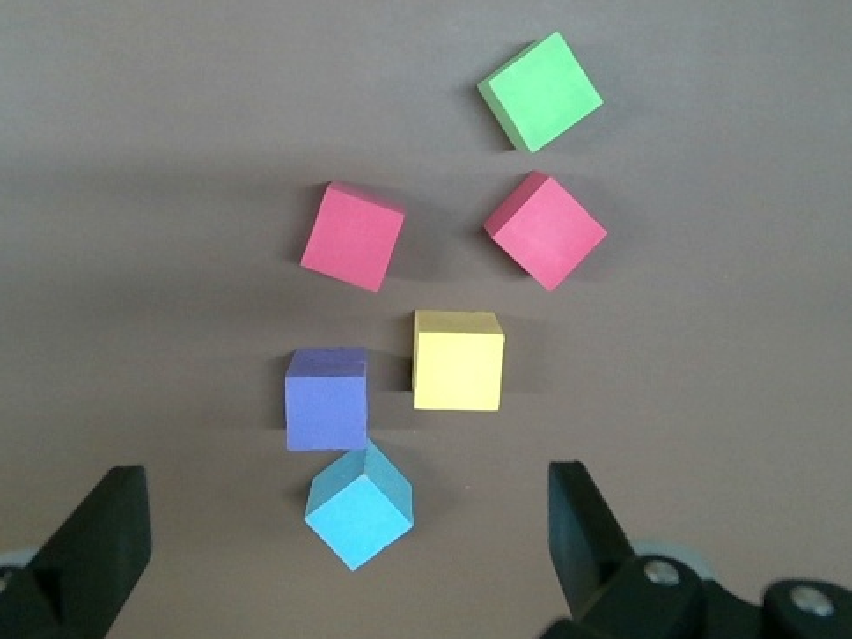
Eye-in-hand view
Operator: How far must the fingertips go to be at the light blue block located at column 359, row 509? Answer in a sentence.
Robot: The gap from the gripper tips to the light blue block located at column 359, row 509 is around 384 millimetres.
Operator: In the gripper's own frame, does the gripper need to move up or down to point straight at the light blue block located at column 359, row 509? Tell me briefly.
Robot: The gripper should go down.
